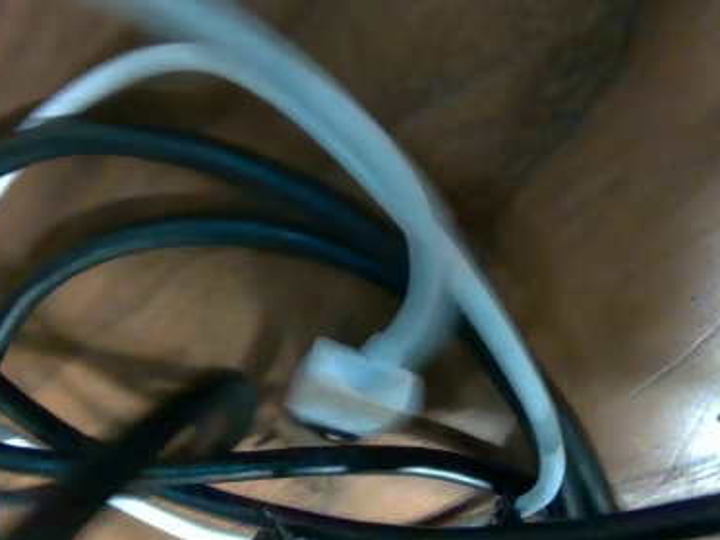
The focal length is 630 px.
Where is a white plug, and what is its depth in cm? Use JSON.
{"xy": [353, 390], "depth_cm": 8.9}
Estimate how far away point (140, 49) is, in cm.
7.9
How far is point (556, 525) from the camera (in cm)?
8.3
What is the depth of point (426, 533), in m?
0.09
